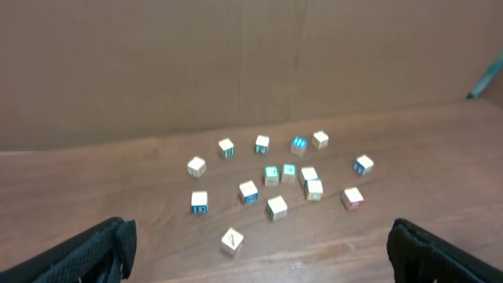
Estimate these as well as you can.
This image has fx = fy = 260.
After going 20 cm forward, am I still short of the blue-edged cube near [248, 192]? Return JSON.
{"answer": true}
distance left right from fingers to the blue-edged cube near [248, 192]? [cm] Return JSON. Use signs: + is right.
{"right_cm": -0.7}
